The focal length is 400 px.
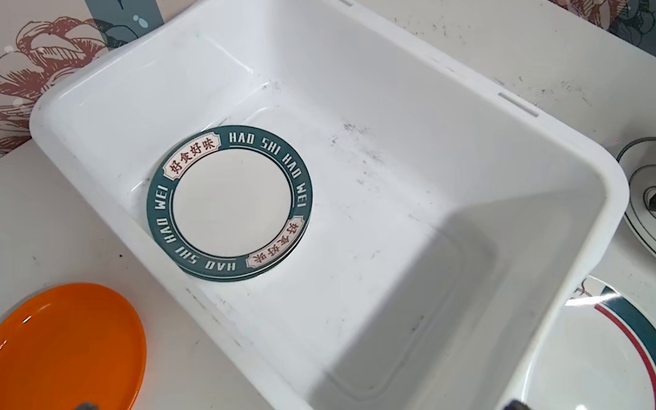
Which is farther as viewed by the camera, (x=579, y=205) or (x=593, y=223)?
(x=579, y=205)

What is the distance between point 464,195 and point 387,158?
0.098 m

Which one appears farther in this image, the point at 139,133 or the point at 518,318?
the point at 139,133

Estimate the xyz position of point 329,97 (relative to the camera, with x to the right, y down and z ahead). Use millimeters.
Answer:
(0, -127, 510)

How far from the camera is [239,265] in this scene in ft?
1.355

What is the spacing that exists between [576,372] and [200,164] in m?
0.437

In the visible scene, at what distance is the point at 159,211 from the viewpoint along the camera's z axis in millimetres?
431

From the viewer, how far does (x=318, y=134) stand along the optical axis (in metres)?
0.522

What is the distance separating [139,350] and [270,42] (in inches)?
14.11

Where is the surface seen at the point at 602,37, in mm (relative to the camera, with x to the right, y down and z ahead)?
(425, -246, 659)

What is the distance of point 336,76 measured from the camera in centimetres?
48.0

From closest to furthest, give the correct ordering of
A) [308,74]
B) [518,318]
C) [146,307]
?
[518,318] < [146,307] < [308,74]

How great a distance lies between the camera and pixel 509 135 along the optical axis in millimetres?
384

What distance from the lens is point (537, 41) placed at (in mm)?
644

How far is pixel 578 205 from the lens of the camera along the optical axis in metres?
0.362

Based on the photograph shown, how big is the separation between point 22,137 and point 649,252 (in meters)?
0.763

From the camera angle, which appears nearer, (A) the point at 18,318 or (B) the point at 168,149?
(A) the point at 18,318

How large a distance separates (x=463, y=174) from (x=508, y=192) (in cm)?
4.7

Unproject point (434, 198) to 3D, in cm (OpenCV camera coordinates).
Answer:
(12.2, -0.9, 48.5)

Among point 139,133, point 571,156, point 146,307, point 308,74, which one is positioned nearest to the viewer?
point 571,156

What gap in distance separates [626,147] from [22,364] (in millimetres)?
717

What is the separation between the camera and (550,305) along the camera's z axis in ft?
0.956

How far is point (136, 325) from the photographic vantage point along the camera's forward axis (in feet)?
1.247
